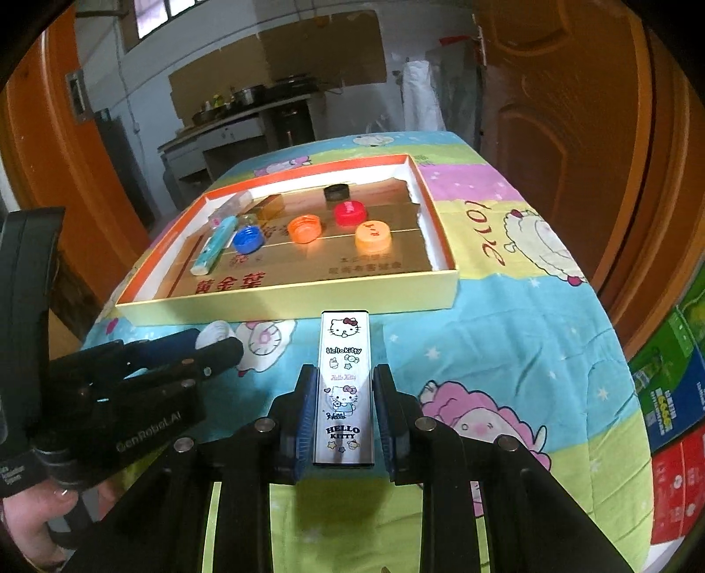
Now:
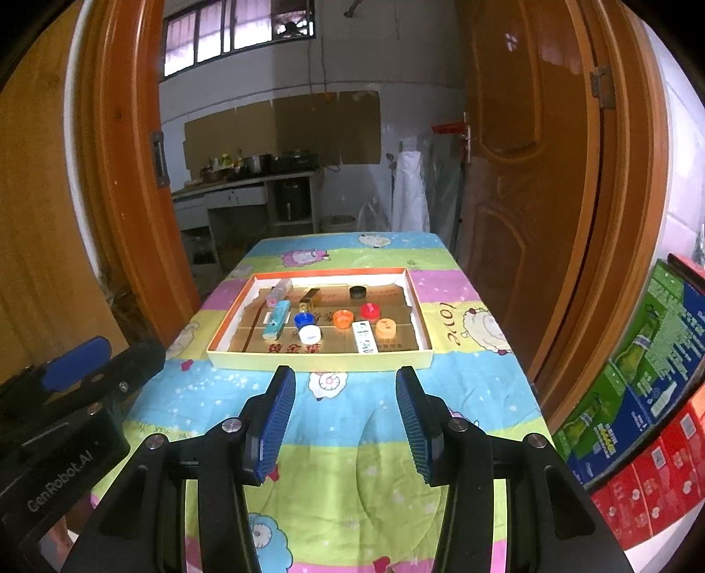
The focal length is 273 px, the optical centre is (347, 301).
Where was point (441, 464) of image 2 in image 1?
on the gripper
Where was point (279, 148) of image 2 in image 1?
[272, 79]
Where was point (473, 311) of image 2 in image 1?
[517, 213]
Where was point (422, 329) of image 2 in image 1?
[438, 236]
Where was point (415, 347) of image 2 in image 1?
[425, 266]
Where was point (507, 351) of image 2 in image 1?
[581, 279]
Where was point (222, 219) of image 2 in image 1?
[220, 159]
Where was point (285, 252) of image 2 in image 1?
[260, 167]
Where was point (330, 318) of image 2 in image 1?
[287, 231]
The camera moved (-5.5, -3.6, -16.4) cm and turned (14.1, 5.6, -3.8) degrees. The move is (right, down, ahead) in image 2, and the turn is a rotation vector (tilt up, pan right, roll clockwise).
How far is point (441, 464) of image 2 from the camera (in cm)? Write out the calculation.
In image 1: it moves with the camera, so can't triangulate
Estimated depth: about 6.5 cm
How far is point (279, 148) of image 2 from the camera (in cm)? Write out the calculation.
In image 1: (272, 79)
Lens distortion: too large to triangulate
Estimated depth: about 202.3 cm
